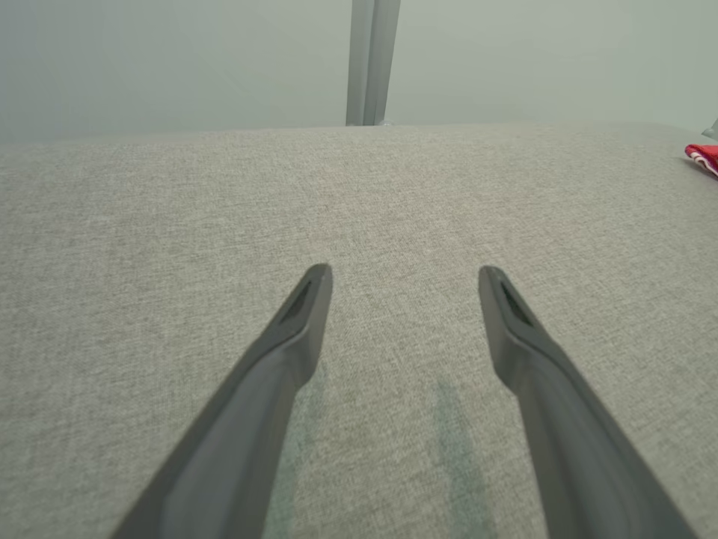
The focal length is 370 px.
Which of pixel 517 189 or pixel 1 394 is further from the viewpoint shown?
pixel 517 189

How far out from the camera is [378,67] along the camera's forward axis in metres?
0.56

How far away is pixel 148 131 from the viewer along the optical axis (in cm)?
52.6

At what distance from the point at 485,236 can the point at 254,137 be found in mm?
186

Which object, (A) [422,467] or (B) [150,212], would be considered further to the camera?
(B) [150,212]

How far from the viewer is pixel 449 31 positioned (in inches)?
21.83

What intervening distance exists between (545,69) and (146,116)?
679 mm

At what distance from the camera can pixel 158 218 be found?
0.18 m

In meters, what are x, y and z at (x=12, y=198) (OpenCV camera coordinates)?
(-0.177, -0.036, 0.191)

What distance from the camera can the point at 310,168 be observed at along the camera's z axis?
0.24 m

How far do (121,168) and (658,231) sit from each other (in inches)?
13.20

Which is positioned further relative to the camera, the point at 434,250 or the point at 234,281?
the point at 434,250

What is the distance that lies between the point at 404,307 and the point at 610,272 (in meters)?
0.12

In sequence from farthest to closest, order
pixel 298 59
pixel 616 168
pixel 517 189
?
pixel 298 59 → pixel 616 168 → pixel 517 189

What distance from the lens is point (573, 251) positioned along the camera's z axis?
0.19m

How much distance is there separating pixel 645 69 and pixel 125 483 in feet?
3.37

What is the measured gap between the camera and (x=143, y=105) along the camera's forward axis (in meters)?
0.50

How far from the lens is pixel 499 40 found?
1.913 feet

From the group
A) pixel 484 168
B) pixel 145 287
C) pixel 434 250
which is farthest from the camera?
pixel 484 168

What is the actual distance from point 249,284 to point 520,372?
0.12m

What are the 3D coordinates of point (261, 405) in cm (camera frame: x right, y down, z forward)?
(-1.8, 2.6, 7.1)

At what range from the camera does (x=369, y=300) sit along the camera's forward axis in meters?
0.15

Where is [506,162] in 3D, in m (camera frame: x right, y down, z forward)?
(0.115, -0.083, 0.271)
